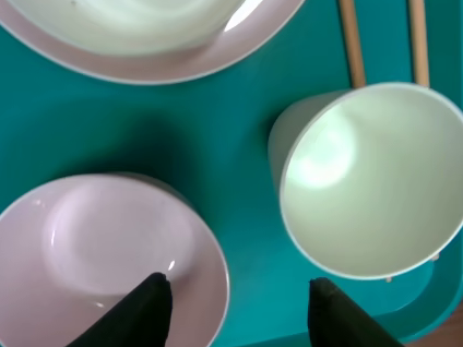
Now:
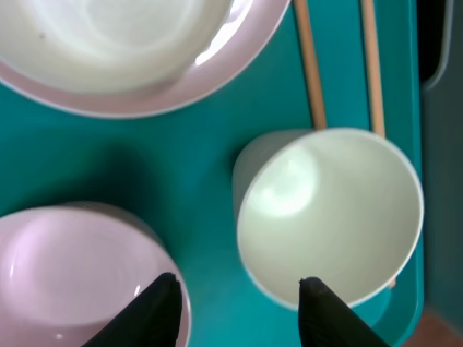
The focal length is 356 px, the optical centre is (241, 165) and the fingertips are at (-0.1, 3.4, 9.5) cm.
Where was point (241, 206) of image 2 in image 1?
[282, 175]
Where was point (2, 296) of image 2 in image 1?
[45, 262]
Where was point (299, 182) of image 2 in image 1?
[337, 150]
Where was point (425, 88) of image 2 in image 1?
out of view
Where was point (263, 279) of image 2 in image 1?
[308, 248]
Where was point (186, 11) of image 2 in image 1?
out of view
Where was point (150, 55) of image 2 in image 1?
[181, 18]
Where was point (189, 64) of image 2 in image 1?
[222, 27]
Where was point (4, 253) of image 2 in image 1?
[46, 221]
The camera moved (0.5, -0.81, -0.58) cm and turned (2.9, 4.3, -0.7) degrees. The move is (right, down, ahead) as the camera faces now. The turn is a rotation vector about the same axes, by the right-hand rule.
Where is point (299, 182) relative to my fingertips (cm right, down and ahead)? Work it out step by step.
Same point in image 1: (337, 150)
Lens distortion: small
Corrected for the turn = (337, 150) rotated by (-2.9, -4.3, 0.7) degrees = (309, 169)
Shift in y = 169 - 182 = -13 px
Pixels from centre = 169 - 165 = 4 px
Depth = (focal length · move down - pixels from centre · move ahead) / shift = (356 · (-0.81) - 4 · (-0.58)) / (-13) = (-288.36 - (-2.32)) / (-13) = -286.04 / (-13) = 22.0 cm
Right of the camera = (x - centre x) · depth / focal length = (299 - 241) · 22.0 / 356 = 3.6 cm
Down from the camera = (y - centre y) · depth / focal length = (182 - 165) · 22.0 / 356 = 1.1 cm
From the fingertips = (right, down, depth) - fingertips = (3.6, 1.1, 22.0) - (-0.1, 3.4, 9.5) = (3.7, -2.3, 12.5) cm
Between the fingers? no
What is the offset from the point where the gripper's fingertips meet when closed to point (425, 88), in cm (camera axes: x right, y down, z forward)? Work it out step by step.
Same point in image 1: out of view, so can't triangulate
Depth ≈ 21.0 cm
Right of the camera ≈ 11.0 cm
Down from the camera ≈ -4.6 cm
From the fingertips = (right, down, depth) - fingertips = (11.0, -4.6, 21.0) - (-0.1, 3.4, 9.5) = (11.1, -8.0, 11.5) cm
Between the fingers? no
